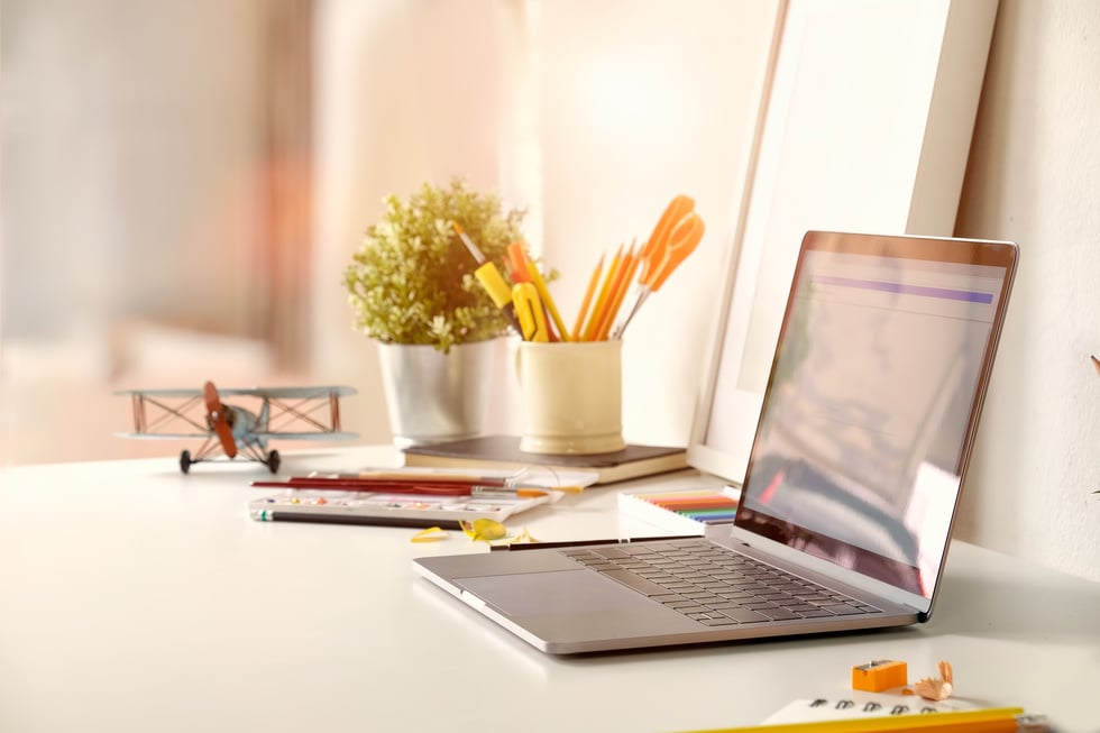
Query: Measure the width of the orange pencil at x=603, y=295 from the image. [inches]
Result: 0.3in
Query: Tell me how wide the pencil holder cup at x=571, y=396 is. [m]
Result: 0.089m
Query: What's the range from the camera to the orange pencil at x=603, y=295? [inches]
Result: 60.0in
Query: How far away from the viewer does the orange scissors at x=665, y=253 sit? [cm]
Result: 152.6cm
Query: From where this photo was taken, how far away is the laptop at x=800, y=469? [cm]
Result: 119.8cm
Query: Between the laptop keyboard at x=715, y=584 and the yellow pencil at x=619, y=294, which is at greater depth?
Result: the yellow pencil
